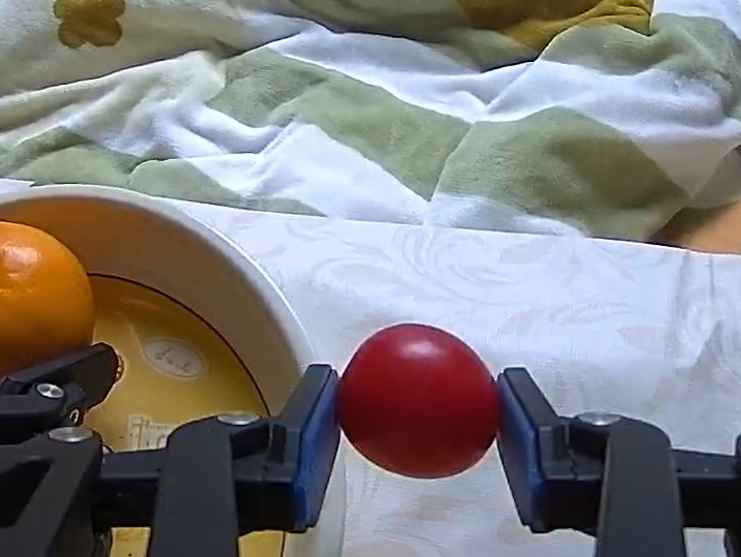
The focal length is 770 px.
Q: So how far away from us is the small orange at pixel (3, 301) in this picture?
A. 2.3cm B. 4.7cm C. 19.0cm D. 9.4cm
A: C
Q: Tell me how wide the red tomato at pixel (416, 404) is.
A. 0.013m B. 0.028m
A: B
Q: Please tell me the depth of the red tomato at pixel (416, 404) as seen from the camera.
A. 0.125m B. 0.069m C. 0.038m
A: A
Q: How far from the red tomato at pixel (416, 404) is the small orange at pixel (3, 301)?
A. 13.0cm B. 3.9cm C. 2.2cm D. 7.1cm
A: A
